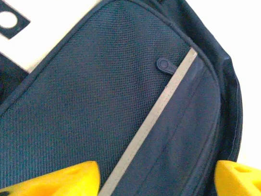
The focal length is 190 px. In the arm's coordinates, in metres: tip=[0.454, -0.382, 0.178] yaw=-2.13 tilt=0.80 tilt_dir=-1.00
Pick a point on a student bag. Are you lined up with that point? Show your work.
Student bag: at (96, 110)
Where the gripper would land, going straight down: (121, 162)
Gap right in the image ~ -0.023 m
Gap up in the image ~ 0.045 m
Image right, in the arm's axes = (cos(yaw), sin(yaw)) = (cos(-2.13), sin(-2.13)) = (-0.531, -0.848)
Image up, in the arm's axes = (-sin(yaw), cos(yaw)) = (0.848, -0.531)
Move = gap right * image right + gap up * image up = -0.023 * (-0.531, -0.848) + 0.045 * (0.848, -0.531) = (0.050, -0.004) m
Target = tip + move = (0.454, -0.382) + (0.050, -0.004) = (0.504, -0.386) m
Length of the move = sqrt(0.050**2 + (-0.004)**2) = 0.050 m
Lined up (within 0.02 m)? 0.050 >= 0.02, so no
